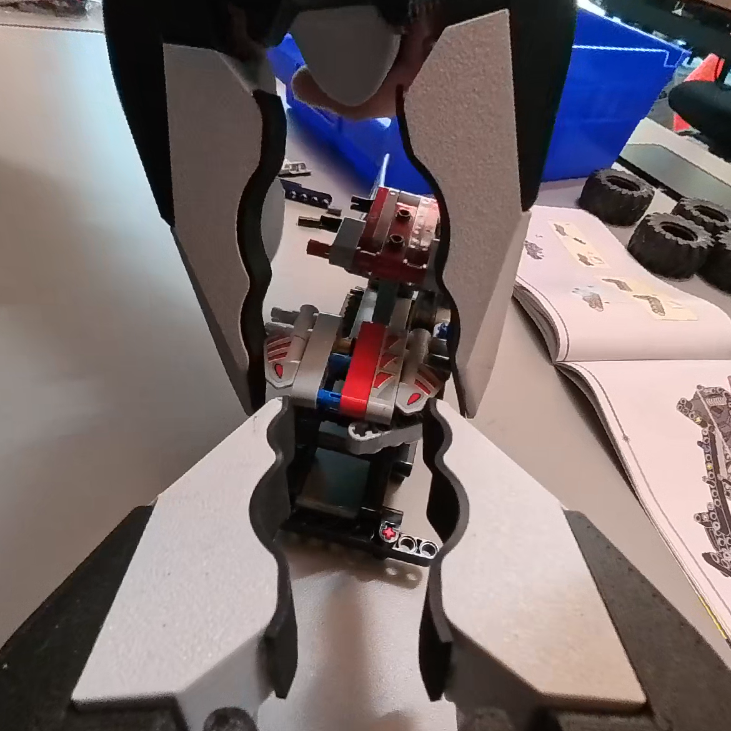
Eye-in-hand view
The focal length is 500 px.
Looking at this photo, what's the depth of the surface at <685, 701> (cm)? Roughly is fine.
6
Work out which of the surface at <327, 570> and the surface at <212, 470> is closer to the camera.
surface at <212, 470>
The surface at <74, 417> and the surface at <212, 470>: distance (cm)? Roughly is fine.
14
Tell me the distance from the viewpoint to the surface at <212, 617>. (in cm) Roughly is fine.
7
